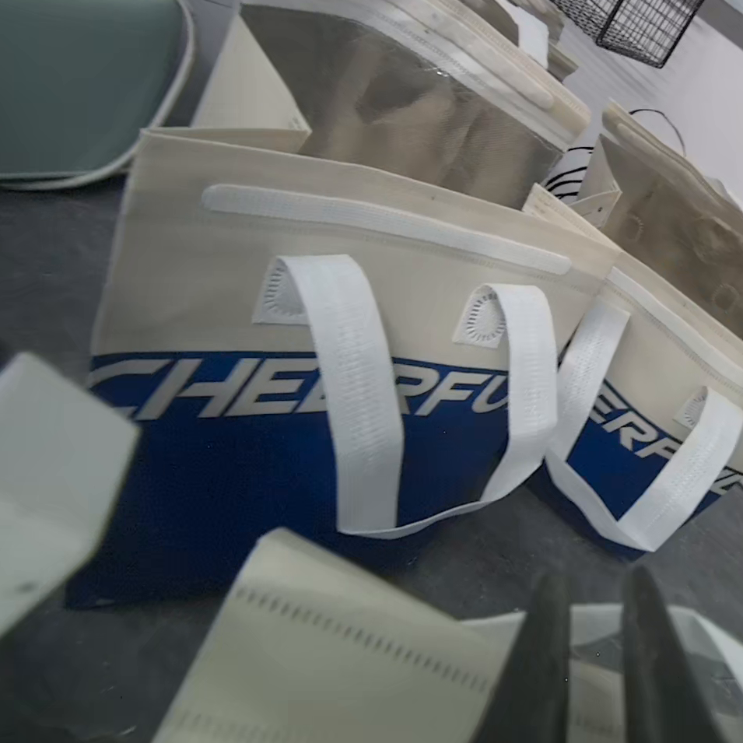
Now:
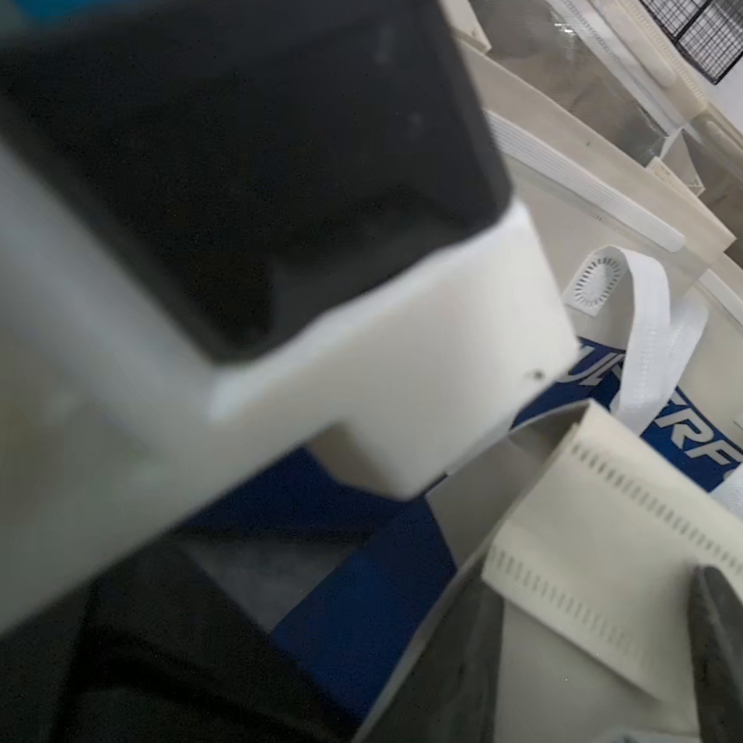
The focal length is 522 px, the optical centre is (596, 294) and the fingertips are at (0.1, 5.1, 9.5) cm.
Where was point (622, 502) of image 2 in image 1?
[307, 631]
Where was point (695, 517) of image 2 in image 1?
[390, 631]
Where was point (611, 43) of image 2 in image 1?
[485, 77]
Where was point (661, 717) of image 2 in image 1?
out of view
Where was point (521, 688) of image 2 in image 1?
out of view
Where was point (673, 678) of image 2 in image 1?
out of view
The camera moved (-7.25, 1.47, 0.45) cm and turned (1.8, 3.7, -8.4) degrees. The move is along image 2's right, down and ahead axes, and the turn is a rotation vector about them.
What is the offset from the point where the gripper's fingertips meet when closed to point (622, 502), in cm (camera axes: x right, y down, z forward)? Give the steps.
Same point in image 1: (307, 631)
Lens distortion: small
Corrected for the turn = (307, 631) rotated by (-1.8, -3.7, 8.4) degrees = (203, 618)
Parallax in x = 203 - 622 = -419 px
Pixels from centre = 203 - 596 = -393 px
Depth = (focal length · move right - pixels from centre · move ahead) / parallax = (522 · (-7.25) - (-393) · 0.45) / (-419) = (-3784.5 - (-176.85)) / (-419) = -3607.65 / (-419) = 8.6 cm
Right of the camera ≈ 0.4 cm
Down from the camera ≈ 3.2 cm
From the fingertips = (right, down, depth) - fingertips = (0.4, 3.2, 8.6) - (0.1, 5.1, 9.5) = (0.3, -1.9, -0.9) cm
If I closed now, would that point be between the fingertips? no
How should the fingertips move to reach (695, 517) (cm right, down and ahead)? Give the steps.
Same point in image 1: (390, 631)
Lens distortion: small
Corrected for the turn = (390, 631) rotated by (-1.8, -3.7, 8.4) degrees = (294, 628)
Parallax in x = 294 - 695 = -401 px
Pixels from centre = 294 - 596 = -302 px
Depth = (focal length · move right - pixels from centre · move ahead) / parallax = (522 · (-7.25) - (-302) · 0.45) / (-401) = (-3784.5 - (-135.9)) / (-401) = -3648.6 / (-401) = 9.1 cm
Right of the camera ≈ 1.7 cm
Down from the camera ≈ 3.6 cm
From the fingertips = (right, down, depth) - fingertips = (1.7, 3.6, 9.1) - (0.1, 5.1, 9.5) = (1.6, -1.5, -0.4) cm
If I closed now, would that point be between the fingertips? maybe
